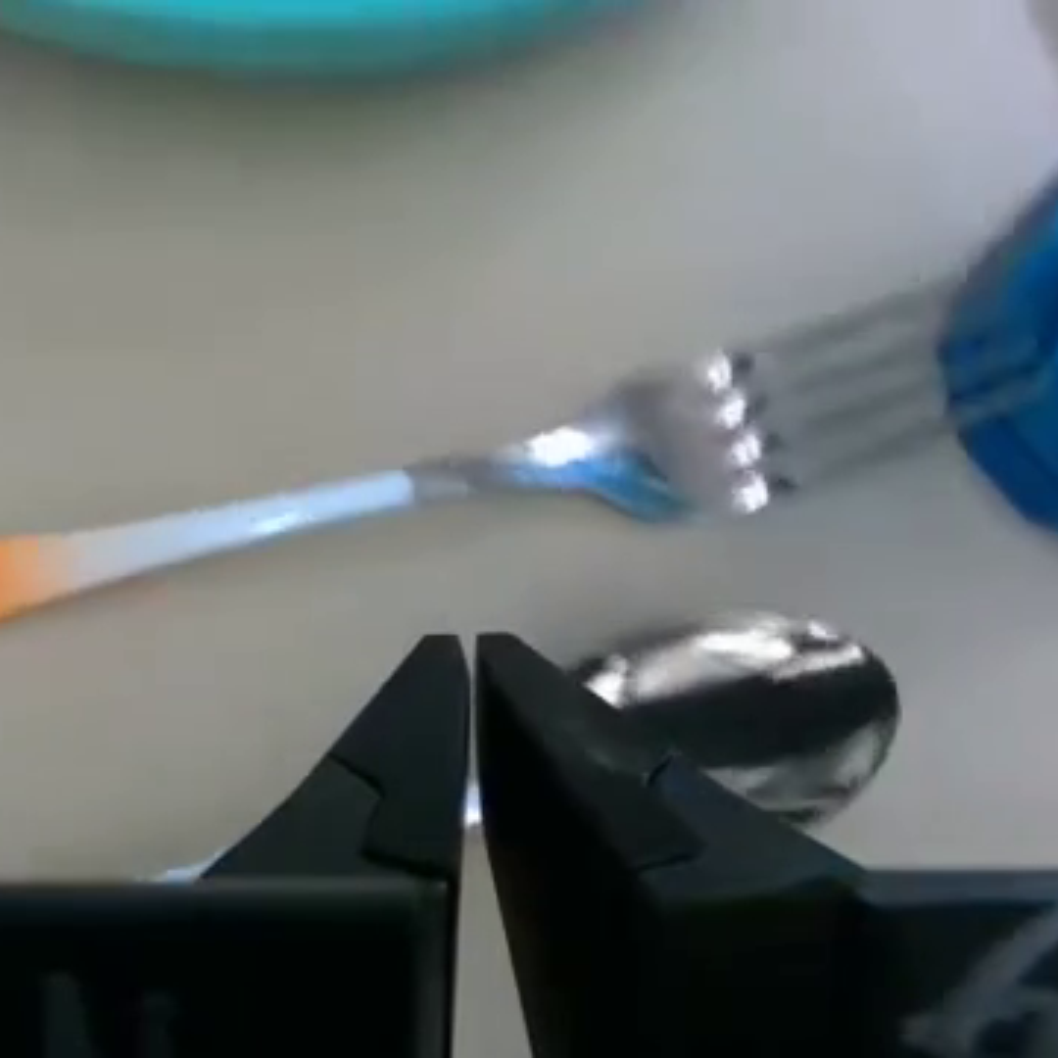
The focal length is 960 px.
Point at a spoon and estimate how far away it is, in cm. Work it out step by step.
Pixel: (753, 700)
Edges: (665, 633), (876, 767)
Apparent size = √((876 − 665)² + (767 − 633)²) = 250 px
Physical size ≈ 3.6 cm
Depth = focal length × physical size ÷ apparent size = 960 × 3.6 ÷ 250 = 13.8 cm
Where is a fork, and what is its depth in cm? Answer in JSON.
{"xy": [318, 509], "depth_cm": 15.0}
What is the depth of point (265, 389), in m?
0.15
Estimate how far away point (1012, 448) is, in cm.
15.2
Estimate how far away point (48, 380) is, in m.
0.15
